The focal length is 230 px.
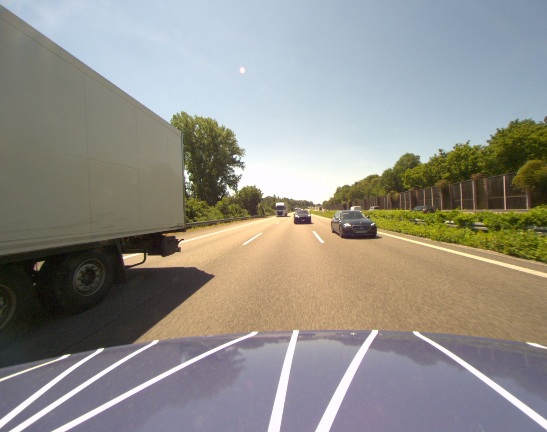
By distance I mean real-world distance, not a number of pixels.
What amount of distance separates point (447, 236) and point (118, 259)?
11462 millimetres

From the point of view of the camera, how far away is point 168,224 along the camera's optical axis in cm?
644

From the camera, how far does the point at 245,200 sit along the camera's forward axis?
64.8 metres

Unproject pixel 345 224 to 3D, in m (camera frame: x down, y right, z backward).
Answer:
(0.57, 4.88, -15.28)

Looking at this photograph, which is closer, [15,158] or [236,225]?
[15,158]

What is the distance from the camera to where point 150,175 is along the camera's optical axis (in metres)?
5.75

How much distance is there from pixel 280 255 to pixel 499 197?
37.6 m

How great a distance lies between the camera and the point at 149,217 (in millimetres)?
5620

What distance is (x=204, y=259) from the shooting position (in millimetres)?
8695

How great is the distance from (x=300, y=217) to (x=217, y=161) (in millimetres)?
53789

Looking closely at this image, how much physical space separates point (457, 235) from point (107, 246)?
1139 centimetres

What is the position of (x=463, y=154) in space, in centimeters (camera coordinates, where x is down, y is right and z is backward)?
(-1037, 3201, -3610)

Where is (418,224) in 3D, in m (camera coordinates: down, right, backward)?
(0.54, 9.02, -13.61)

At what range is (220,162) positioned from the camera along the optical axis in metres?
80.2

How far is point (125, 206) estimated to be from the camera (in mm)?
4921

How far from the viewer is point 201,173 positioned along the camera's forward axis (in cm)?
7403

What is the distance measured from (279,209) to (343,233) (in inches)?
1938

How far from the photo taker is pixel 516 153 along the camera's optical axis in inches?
1046

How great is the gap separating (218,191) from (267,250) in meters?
72.1

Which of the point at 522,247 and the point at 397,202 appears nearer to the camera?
the point at 522,247

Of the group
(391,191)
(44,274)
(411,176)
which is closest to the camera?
(44,274)

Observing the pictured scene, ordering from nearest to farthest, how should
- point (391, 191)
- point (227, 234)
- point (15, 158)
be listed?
1. point (15, 158)
2. point (227, 234)
3. point (391, 191)

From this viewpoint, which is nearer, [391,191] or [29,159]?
[29,159]
